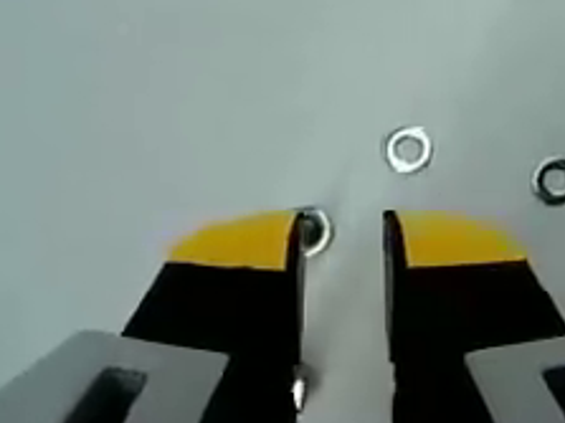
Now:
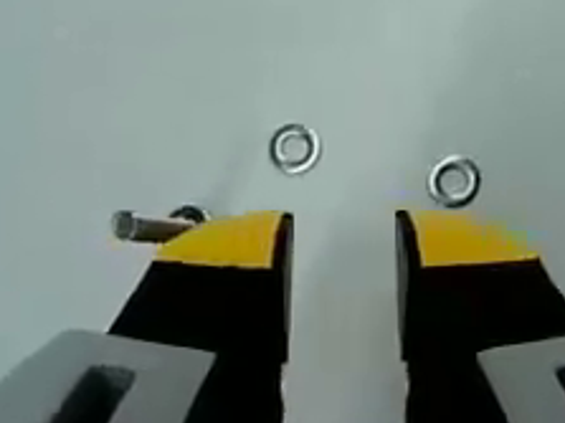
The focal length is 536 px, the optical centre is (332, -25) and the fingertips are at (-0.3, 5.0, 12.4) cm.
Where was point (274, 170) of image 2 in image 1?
[386, 172]
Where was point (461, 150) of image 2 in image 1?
[556, 150]
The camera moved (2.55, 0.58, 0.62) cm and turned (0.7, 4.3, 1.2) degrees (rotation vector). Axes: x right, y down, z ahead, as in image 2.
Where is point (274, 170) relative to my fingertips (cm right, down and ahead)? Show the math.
In image 1: (386, 172)
Lens distortion: too large to triangulate
Depth: about 19.7 cm
Right of the camera: about -2.2 cm
Down from the camera: about 7.6 cm
From the fingertips = (right, down, depth) - fingertips = (-2.2, 7.6, 19.7) - (-0.3, 5.0, 12.4) = (-1.9, 2.6, 7.3) cm
Between the fingers? no
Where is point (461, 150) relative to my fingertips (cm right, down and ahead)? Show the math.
In image 1: (556, 150)
Lens distortion: too large to triangulate
Depth: about 19.2 cm
Right of the camera: about 4.9 cm
Down from the camera: about 6.7 cm
From the fingertips = (right, down, depth) - fingertips = (4.9, 6.7, 19.2) - (-0.3, 5.0, 12.4) = (5.2, 1.7, 6.8) cm
Between the fingers? no
